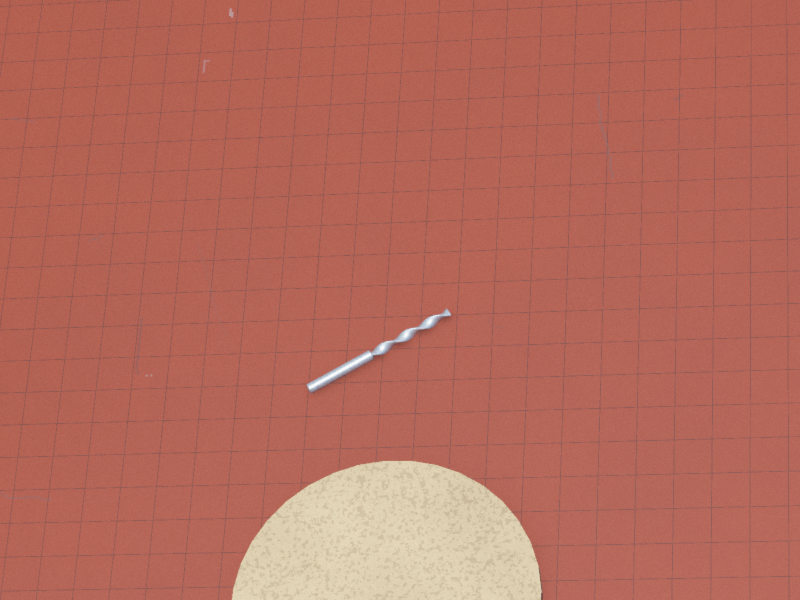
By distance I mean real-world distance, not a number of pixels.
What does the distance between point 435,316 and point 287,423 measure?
59 mm

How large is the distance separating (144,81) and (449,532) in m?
0.21

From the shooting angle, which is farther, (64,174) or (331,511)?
(64,174)

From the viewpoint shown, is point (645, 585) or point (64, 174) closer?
point (645, 585)

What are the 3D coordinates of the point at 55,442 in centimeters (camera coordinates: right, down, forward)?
(-11.2, 4.7, 105.1)

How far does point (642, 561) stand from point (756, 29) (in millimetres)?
198

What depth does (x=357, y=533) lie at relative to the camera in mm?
1012

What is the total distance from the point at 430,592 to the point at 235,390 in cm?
10.2

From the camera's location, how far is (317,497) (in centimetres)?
102.1

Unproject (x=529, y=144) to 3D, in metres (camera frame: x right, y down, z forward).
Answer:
(0.043, -0.052, 1.077)

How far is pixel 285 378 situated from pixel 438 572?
0.297 ft

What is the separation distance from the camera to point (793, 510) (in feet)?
3.27

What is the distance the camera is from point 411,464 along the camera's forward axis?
1021mm

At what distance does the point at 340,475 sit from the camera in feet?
3.36

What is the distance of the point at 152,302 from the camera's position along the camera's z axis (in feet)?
3.52

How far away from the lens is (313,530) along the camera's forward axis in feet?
3.33

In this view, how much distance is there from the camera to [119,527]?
1.03 meters

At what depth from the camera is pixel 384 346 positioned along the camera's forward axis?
1.04m

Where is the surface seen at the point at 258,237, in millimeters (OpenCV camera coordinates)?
(-47, -21, 1077)

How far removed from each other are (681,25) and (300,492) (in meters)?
0.21

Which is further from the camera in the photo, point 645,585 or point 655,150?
point 655,150
